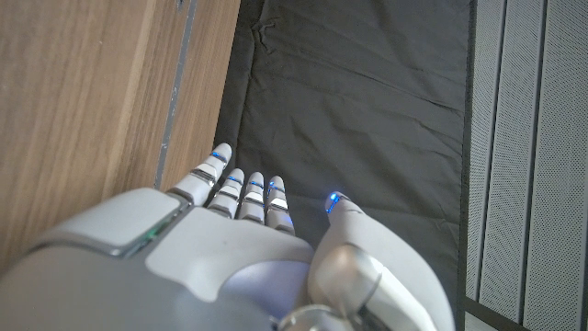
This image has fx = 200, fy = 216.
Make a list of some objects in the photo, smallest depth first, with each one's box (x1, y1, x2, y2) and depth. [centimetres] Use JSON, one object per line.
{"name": "black fabric sheet", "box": [215, 0, 469, 311], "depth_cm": 62.0}
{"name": "gray perforated metal panel", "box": [479, 0, 543, 323], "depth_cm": 109.1}
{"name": "gray perforated metal panel", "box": [466, 0, 503, 300], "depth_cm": 123.8}

